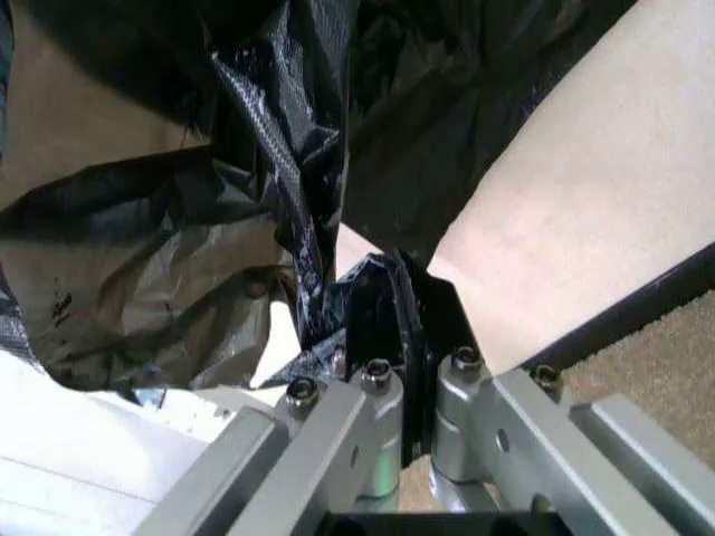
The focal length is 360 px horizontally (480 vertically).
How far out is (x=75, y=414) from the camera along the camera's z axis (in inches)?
38.15

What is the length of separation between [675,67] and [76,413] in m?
1.295

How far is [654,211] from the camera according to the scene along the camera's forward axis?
369 millimetres

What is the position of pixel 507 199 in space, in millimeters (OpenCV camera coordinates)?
(158, -54, 372)

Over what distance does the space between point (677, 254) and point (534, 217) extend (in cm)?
17.4

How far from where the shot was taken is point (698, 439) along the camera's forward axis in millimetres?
392

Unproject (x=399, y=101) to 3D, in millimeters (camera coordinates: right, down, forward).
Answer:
(34, -97, 276)

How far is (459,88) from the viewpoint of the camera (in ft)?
0.889

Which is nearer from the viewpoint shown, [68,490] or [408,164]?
[408,164]

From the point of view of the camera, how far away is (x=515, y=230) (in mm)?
395

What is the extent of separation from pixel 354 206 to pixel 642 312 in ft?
1.286

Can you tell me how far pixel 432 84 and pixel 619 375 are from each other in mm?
413

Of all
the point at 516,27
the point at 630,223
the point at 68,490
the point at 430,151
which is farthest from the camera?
the point at 68,490

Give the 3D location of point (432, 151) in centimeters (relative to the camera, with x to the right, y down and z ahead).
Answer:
(6.5, -7.4, 30.2)

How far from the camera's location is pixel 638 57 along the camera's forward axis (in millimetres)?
286

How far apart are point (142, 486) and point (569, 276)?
1105mm

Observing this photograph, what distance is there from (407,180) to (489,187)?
0.102m

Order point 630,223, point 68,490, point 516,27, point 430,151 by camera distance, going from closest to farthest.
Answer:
point 516,27 → point 430,151 → point 630,223 → point 68,490

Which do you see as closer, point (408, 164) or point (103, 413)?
point (408, 164)

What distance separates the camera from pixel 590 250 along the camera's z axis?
1.330 feet

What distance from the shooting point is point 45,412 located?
0.933 metres

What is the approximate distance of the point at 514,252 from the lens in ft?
1.358

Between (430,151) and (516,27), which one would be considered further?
(430,151)
